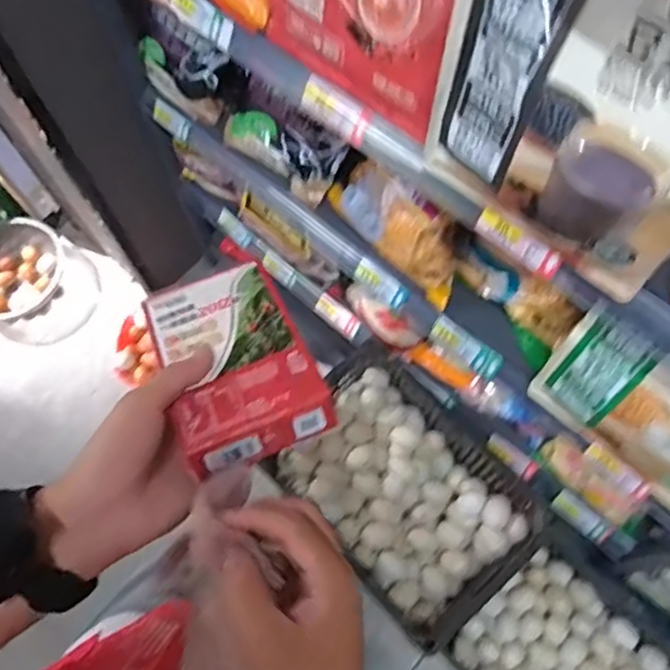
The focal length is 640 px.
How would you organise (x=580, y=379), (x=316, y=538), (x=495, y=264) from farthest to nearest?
1. (x=495, y=264)
2. (x=580, y=379)
3. (x=316, y=538)

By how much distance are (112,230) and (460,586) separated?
49.21 inches

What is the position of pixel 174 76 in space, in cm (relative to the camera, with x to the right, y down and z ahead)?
(-27.0, -43.5, 106.4)

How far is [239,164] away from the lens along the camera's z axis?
3.709 feet

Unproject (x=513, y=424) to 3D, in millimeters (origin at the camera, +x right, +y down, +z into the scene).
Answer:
(317, 159, 1136)

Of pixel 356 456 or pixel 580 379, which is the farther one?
pixel 356 456

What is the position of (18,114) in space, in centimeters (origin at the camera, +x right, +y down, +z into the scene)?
(-74.3, -51.8, 147.8)

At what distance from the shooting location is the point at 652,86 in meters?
0.458

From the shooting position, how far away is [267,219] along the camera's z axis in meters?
1.144

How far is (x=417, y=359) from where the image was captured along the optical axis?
1170 millimetres

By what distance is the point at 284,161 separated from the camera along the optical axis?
3.332 ft

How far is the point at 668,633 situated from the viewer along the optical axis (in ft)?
4.035

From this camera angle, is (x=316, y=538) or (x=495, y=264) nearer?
(x=316, y=538)

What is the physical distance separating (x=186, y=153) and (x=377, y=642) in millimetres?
1121

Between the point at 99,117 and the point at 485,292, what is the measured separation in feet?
3.689

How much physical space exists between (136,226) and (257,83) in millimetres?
839

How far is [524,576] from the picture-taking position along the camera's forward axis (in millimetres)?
1220

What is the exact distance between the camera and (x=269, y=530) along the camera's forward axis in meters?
0.348

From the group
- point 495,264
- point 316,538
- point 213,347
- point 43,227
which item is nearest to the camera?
point 316,538

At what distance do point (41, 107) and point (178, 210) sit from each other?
0.408 m

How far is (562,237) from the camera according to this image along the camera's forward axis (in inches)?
23.50

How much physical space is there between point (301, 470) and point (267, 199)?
1.610 ft

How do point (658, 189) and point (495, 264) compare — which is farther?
point (495, 264)
